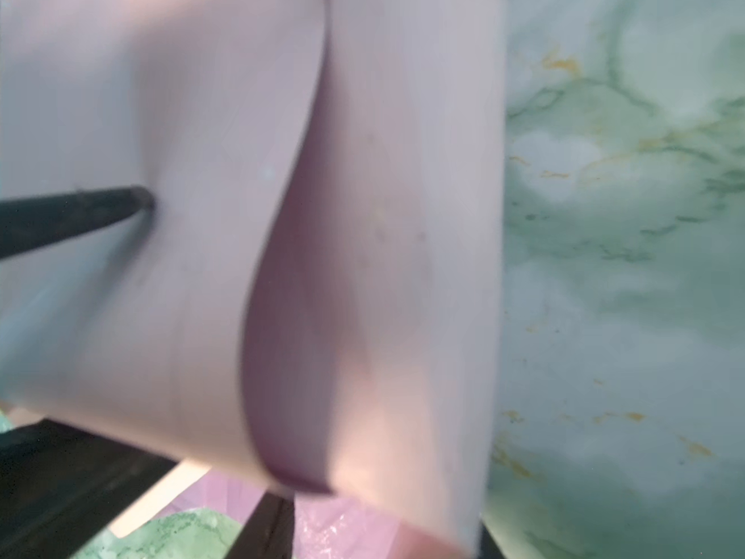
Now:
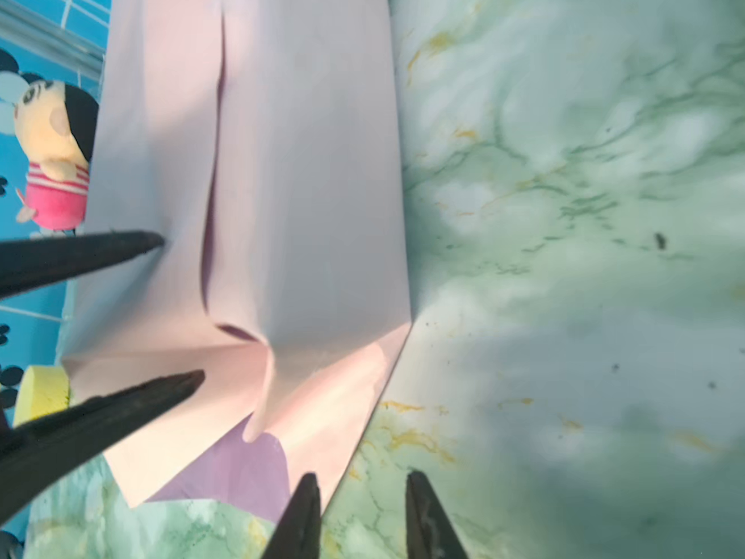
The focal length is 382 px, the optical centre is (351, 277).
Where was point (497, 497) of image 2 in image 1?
[590, 522]
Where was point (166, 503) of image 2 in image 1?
hidden
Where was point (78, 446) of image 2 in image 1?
[47, 538]
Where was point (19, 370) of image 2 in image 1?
out of view
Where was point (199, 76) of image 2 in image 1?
out of view
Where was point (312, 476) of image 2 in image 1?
moved
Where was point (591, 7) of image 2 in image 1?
out of view
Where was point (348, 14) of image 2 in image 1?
out of view
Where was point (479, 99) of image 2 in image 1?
[586, 14]
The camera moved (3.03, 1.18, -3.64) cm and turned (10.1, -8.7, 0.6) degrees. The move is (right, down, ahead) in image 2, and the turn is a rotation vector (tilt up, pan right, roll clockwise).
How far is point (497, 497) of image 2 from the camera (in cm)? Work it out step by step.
Match in image 1: (590, 522)
Lens distortion: small, but non-square pixels can throw off triangulation
Estimated depth ~ 10.9 cm
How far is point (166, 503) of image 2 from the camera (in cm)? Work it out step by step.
Match in image 1: hidden, so can't triangulate
Estimated depth ~ 24.0 cm
